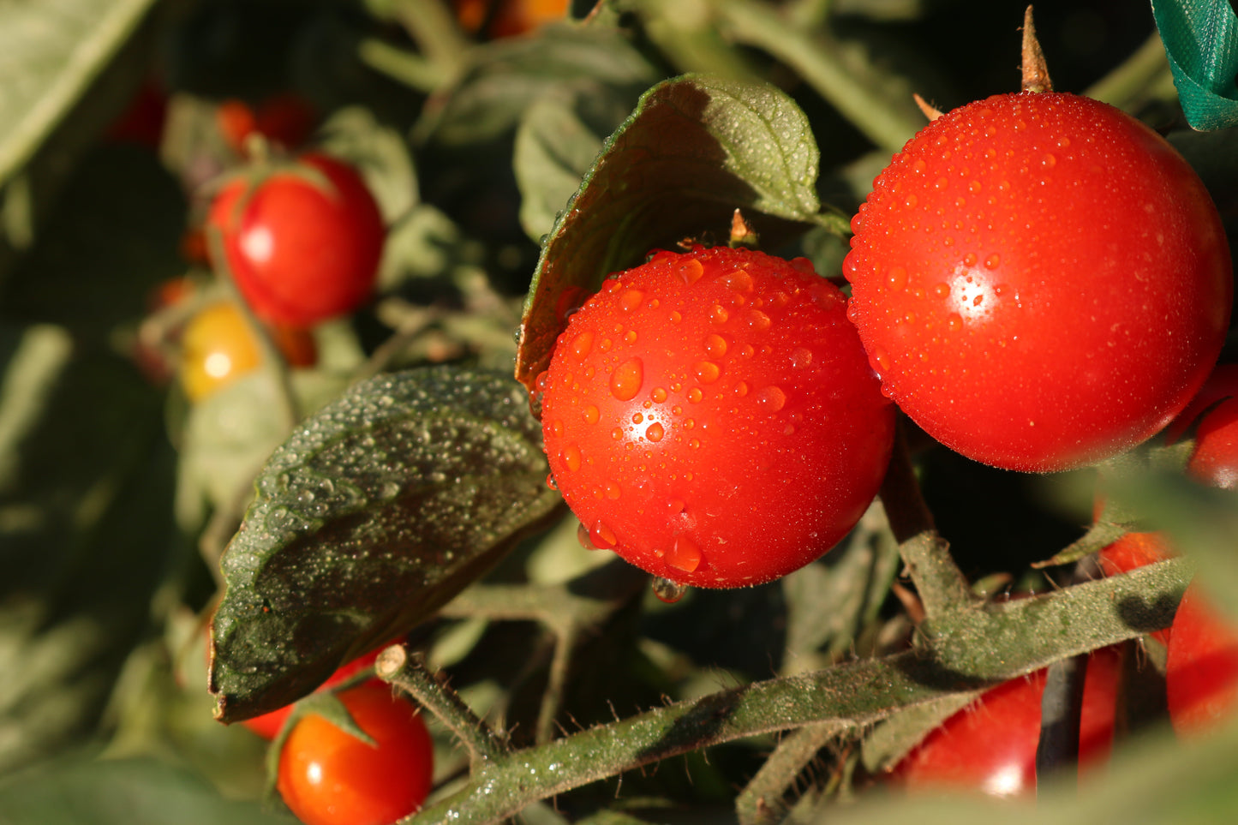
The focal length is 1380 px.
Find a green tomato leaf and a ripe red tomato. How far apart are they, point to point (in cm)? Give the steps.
Green tomato leaf: pixel (372, 528), depth ~ 11.6 cm
Ripe red tomato: pixel (1040, 281), depth ~ 9.1 cm
Difference in the image plane ~ 5.2 cm
Depth difference = 11.6 - 9.1 = 2.5 cm
Total distance = sqrt(difference in the image plane**2 + depth difference**2) = sqrt(5.2**2 + 2.5**2) = 5.8 cm
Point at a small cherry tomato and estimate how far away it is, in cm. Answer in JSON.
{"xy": [714, 418], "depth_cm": 10.0}
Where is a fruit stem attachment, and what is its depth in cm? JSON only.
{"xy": [439, 702], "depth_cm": 10.9}
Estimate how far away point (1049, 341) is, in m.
0.092
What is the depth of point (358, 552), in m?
0.115
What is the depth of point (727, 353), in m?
0.100
